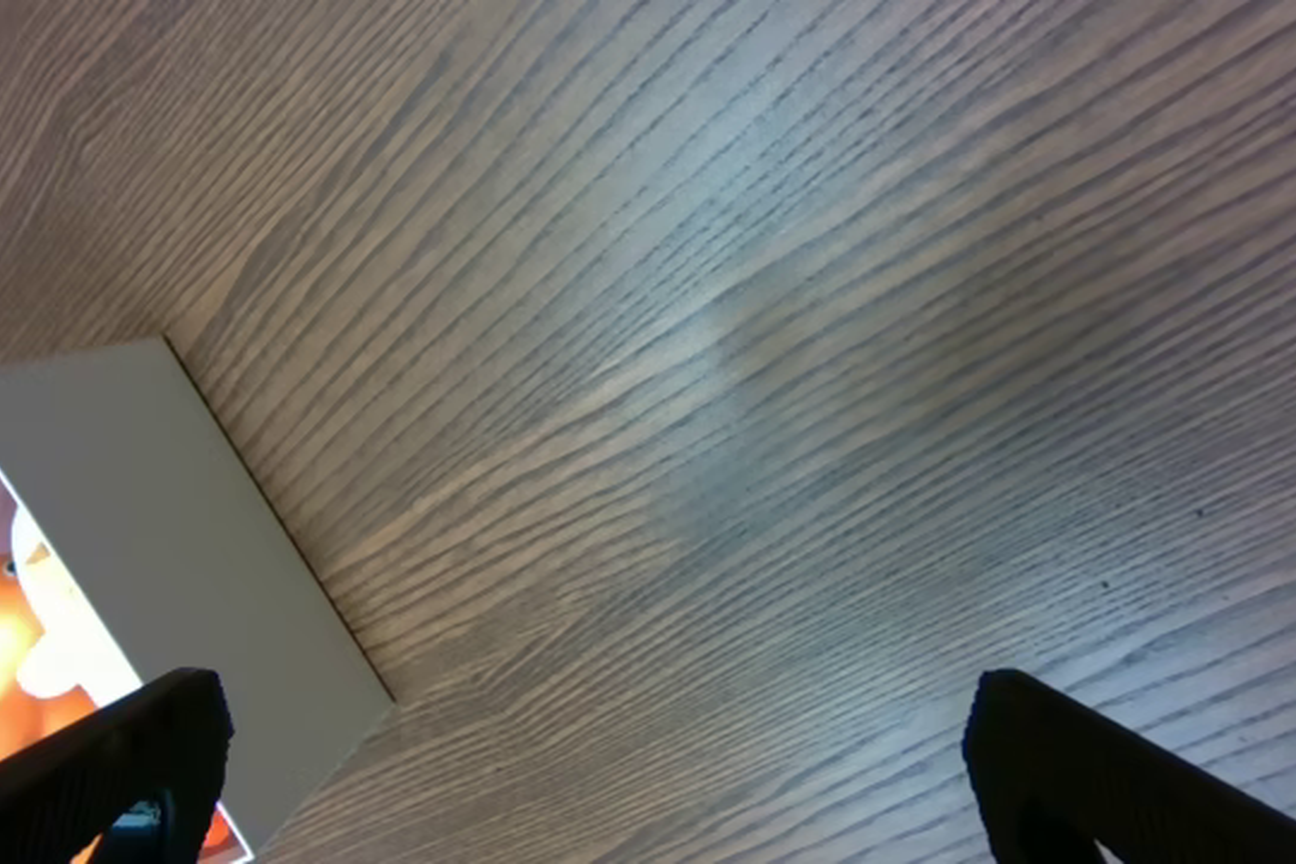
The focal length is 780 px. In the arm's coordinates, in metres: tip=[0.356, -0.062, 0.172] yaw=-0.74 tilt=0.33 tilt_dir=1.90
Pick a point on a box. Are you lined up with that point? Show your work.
Box: at (78, 442)
Going straight down, the gripper lands at: (745, 395)
Error right in the image ≈ -0.224 m
Error up in the image ≈ -0.019 m
Image right, in the arm's axes = (cos(yaw), sin(yaw)) = (cos(-0.74), sin(-0.74)) = (0.738, -0.674)
Image up, in the arm's axes = (-sin(yaw), cos(yaw)) = (0.674, 0.738)
Move = error right × image right + error up × image up = -0.224 × (0.738, -0.674) + (-0.019) × (0.674, 0.738) = (-0.178, 0.137) m
Goal = tip + move = (0.356, -0.062) + (-0.178, 0.137) = (0.178, 0.075) m
Length of the move = √((-0.178)² + 0.137²) = 0.225 m
Lined up (within 0.02 m)? 0.225 ≥ 0.02, so no
